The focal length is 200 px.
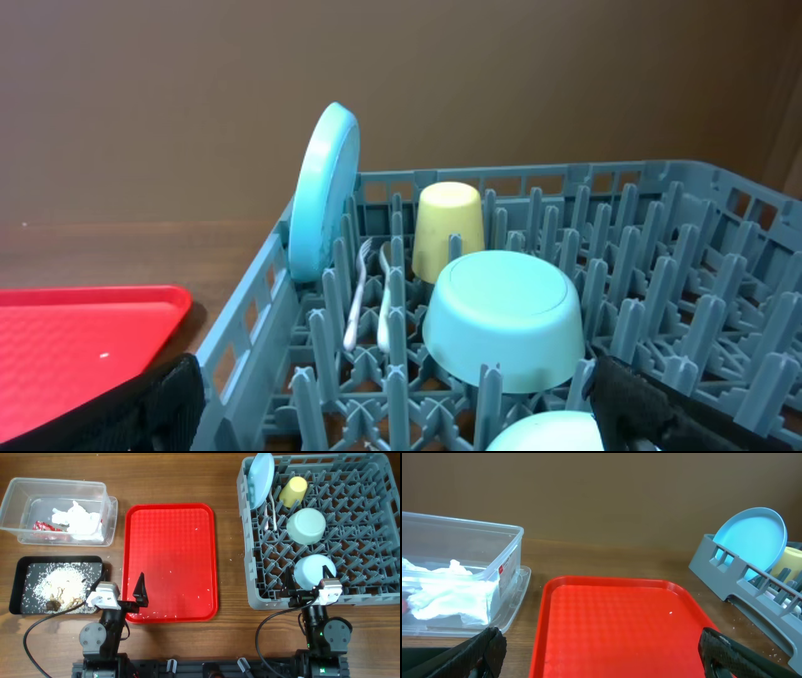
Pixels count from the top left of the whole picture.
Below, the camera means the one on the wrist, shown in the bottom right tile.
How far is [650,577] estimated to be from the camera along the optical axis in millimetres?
506

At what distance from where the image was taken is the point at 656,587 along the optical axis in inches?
18.11

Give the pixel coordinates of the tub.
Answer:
(496, 534)

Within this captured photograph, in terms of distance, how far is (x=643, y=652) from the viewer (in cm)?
30.1

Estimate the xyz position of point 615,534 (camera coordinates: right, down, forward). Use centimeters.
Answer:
(4.2, -9.7, 62.3)

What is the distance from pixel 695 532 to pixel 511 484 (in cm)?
56.6

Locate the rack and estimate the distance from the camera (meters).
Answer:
[727,575], 0.455 meters

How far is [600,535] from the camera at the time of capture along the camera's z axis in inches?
24.32

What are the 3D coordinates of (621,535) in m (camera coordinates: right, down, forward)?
(0.059, -0.094, 0.628)

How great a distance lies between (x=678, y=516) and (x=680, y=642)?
41.5cm

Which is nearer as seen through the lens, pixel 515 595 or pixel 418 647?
pixel 418 647

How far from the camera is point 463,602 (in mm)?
282

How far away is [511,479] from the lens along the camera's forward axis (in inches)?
20.07

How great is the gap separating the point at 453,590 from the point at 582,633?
0.620ft

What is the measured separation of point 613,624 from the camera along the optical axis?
1.128 ft

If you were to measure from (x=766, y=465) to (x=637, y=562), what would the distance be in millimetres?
469

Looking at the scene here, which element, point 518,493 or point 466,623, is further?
point 518,493

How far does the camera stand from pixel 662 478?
1.837 feet

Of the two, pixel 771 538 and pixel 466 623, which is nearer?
pixel 466 623
